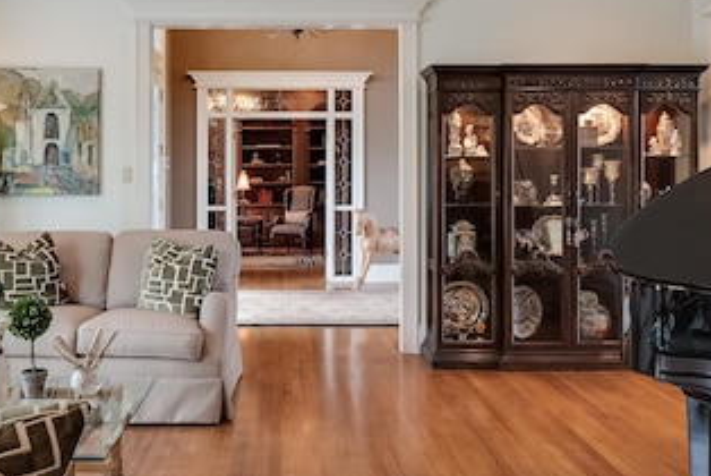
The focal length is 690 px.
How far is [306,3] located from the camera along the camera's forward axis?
4.73m

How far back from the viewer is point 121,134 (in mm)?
4780

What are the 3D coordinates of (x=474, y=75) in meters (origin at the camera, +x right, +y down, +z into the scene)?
(0.80, -1.12, 4.71)

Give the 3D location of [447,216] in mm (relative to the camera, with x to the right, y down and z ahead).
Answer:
(632, -167, 4939)

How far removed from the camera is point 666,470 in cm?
333

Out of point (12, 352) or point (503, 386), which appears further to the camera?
point (503, 386)

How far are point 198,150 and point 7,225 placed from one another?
360 centimetres

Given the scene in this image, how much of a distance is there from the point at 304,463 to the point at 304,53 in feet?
19.5

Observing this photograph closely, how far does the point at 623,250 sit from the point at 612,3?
3.33 metres

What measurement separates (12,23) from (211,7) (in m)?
1.43

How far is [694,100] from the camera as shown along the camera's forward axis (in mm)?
4817

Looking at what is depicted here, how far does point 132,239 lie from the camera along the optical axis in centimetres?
424

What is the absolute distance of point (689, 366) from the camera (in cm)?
249

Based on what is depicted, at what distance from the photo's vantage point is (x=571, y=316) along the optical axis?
4.90 m

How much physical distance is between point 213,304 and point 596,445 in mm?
2071

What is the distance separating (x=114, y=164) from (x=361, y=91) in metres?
3.99

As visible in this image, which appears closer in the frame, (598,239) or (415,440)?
(415,440)

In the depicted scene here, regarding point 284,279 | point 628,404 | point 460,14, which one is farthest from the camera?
point 284,279

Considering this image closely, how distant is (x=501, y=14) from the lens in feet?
16.4

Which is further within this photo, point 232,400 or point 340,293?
point 340,293

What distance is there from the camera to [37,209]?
4760 millimetres

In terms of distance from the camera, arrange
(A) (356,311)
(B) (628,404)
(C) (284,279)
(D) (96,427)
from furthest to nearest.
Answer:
(C) (284,279) > (A) (356,311) > (B) (628,404) > (D) (96,427)

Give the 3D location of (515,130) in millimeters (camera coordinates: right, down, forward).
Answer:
(1081, -752, 4788)
